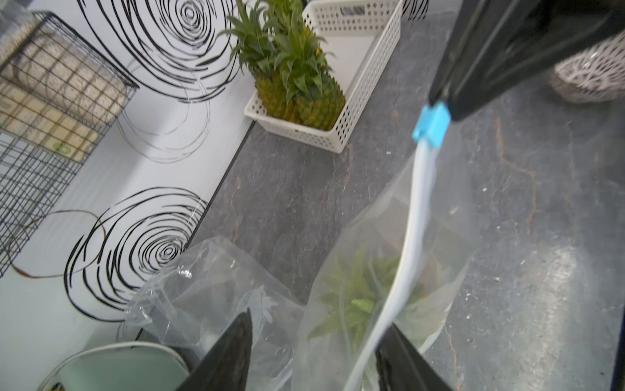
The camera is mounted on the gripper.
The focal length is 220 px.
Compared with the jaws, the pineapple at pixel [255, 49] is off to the left.
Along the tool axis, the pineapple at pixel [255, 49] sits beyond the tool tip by 37.7 cm.
